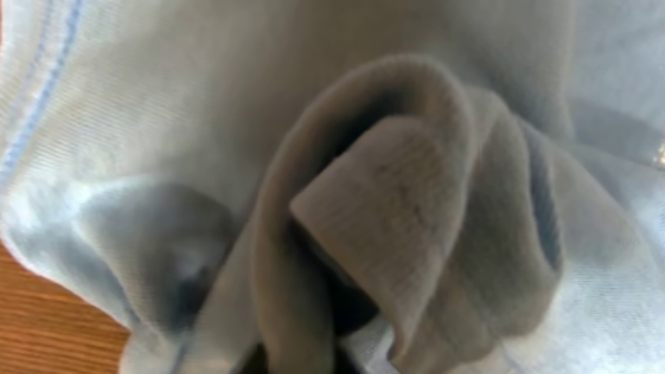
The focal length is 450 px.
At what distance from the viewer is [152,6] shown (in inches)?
3.66

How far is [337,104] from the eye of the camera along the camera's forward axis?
3.45 inches

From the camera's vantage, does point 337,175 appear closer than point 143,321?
Yes

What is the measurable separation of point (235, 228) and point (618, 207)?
82 mm

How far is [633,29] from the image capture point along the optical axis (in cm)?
8.2

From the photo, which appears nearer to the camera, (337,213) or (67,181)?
(337,213)

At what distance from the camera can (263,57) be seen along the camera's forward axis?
0.095 meters

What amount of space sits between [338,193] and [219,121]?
0.035m

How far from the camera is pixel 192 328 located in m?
0.115

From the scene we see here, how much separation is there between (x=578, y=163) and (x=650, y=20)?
0.027m

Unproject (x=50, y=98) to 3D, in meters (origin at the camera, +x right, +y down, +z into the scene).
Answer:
(-0.065, -0.021, 0.101)

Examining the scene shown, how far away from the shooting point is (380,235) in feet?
0.274

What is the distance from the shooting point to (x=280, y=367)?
3.14 inches

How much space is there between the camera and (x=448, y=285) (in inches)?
3.69

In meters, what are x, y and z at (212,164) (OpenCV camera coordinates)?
(-0.028, -0.005, 0.104)

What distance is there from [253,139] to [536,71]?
0.058 m

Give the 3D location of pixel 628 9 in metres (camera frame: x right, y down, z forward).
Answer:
(0.050, -0.030, 0.081)

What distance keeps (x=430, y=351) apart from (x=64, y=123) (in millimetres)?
98

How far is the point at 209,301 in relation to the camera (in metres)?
0.112
